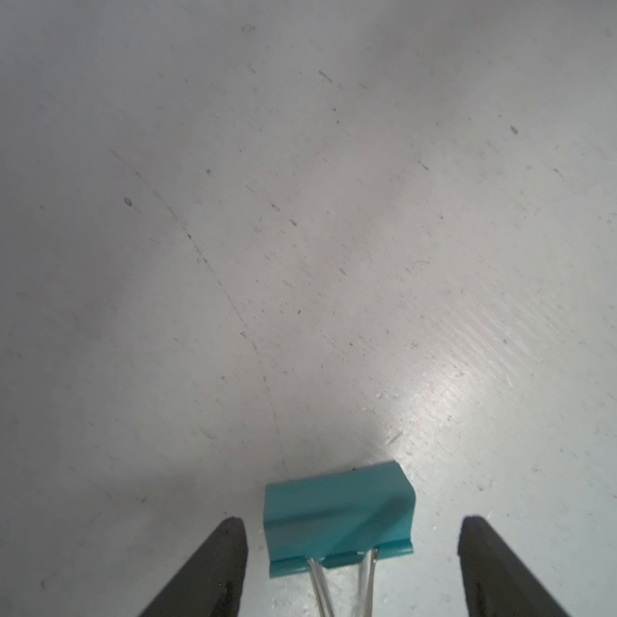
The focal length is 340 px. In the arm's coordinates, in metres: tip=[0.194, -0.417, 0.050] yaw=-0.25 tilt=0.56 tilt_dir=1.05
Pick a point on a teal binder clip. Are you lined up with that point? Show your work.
Teal binder clip: pixel (336, 512)
Where the gripper would land: (330, 509)
Error right in the picture ≈ 0.001 m
Error up in the picture ≈ -0.002 m
Picture right, in the arm's axes = (cos(yaw), sin(yaw)) = (cos(-0.25), sin(-0.25)) = (0.969, -0.247)
Picture up, in the arm's axes = (-sin(yaw), cos(yaw)) = (0.247, 0.969)
Move = error right * picture right + error up * picture up = 0.001 * (0.969, -0.247) + (-0.002) * (0.247, 0.969) = (0.000, -0.002) m
Goal = tip + move = (0.194, -0.417) + (0.000, -0.002) = (0.194, -0.419) m
Length of the move = sqrt(0.000^2 + (-0.002)^2) = 0.002 m
Lined up (within 0.02 m)? 0.002 < 0.02, so yes
